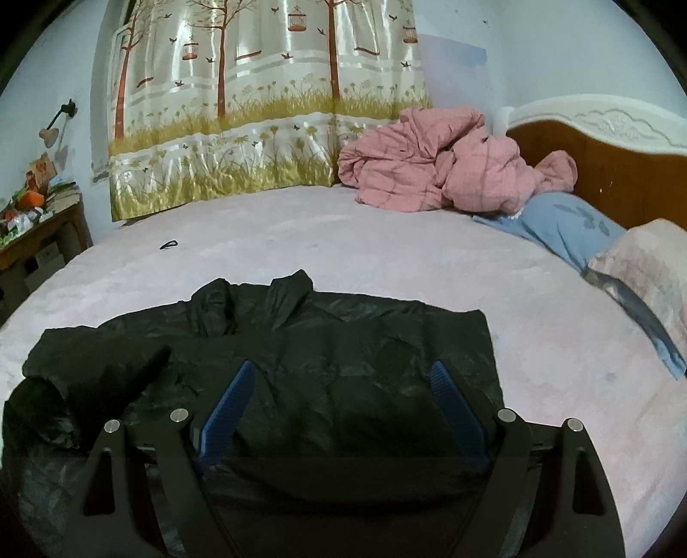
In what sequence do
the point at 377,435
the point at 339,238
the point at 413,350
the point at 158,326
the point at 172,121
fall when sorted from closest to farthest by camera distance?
the point at 377,435 < the point at 413,350 < the point at 158,326 < the point at 339,238 < the point at 172,121

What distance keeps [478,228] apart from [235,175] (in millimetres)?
991

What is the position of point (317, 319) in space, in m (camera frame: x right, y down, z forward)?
(-0.028, 0.034, 0.294)

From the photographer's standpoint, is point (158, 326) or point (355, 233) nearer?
point (158, 326)

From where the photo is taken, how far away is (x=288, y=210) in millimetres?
772

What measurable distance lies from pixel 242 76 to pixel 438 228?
1.017 m

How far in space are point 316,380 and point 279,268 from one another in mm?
271

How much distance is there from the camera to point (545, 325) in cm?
28.2

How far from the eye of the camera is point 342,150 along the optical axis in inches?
37.48

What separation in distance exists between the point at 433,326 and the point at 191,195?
3.928 feet

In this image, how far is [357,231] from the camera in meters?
0.595

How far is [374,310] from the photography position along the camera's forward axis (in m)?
0.297

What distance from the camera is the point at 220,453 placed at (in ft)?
0.226

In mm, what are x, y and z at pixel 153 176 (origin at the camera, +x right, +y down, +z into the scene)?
(-851, -510, 886)

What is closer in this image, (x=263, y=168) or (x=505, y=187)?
(x=505, y=187)

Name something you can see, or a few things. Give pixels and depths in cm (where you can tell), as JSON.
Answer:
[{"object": "blue pillow", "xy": [562, 232], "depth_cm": 44.5}, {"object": "crumpled pink quilt", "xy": [438, 172], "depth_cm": 73.1}, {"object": "brown headboard", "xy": [601, 189]}, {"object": "curtain", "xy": [257, 112], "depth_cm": 87.7}, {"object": "cluttered wooden desk", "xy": [38, 241]}]

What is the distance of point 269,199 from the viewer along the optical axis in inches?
34.72

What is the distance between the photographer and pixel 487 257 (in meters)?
0.457
